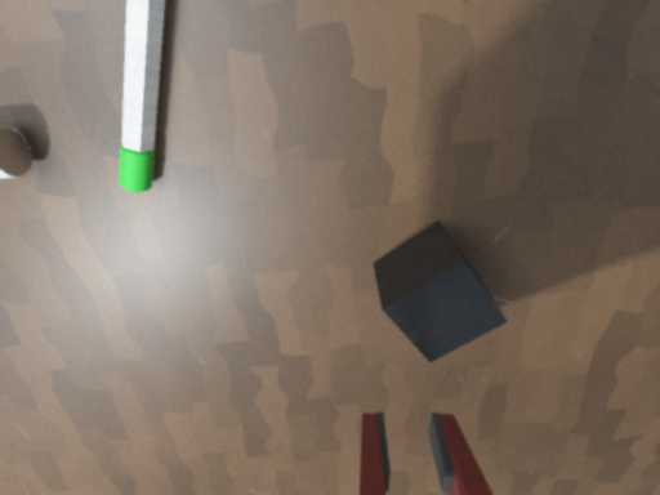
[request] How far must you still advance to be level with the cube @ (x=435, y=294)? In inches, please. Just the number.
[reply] 0.4
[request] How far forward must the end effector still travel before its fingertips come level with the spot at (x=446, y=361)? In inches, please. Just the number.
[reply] 1.5
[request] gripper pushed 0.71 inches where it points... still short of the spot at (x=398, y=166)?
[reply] yes
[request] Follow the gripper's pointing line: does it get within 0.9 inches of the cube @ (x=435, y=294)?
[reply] no
